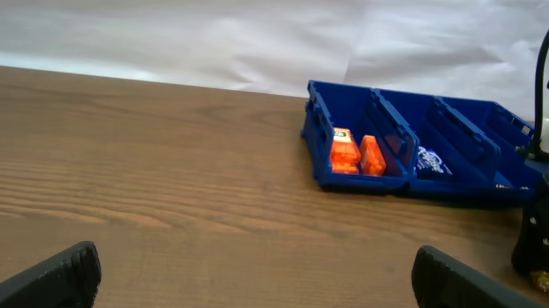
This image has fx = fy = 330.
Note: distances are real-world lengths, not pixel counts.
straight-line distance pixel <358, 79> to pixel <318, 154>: 27 centimetres
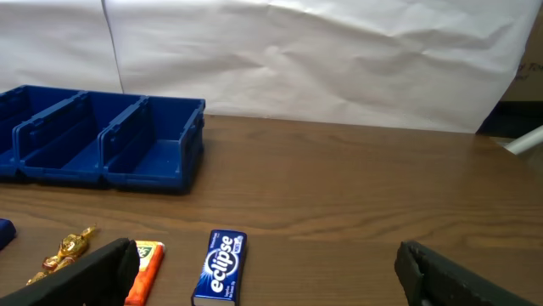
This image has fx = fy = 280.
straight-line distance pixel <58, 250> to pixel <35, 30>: 50 centimetres
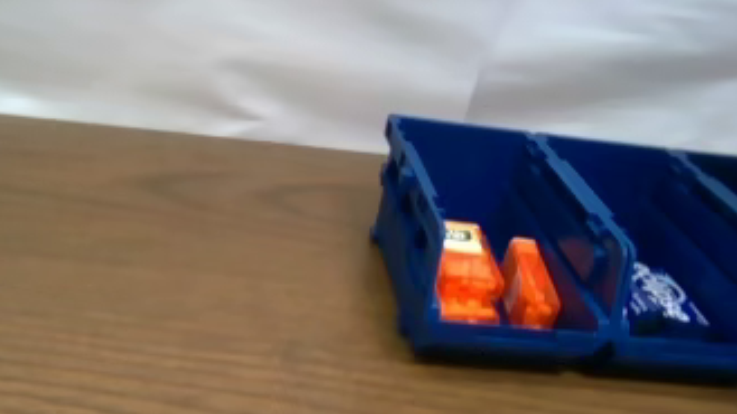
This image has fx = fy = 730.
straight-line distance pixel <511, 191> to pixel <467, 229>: 7 centimetres
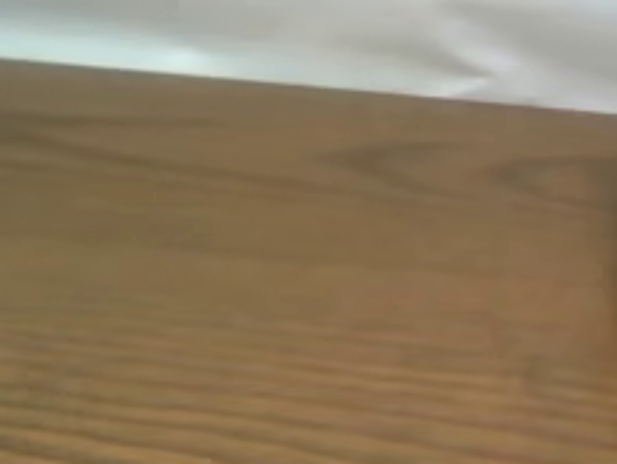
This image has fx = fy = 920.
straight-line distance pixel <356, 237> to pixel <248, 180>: 8 centimetres
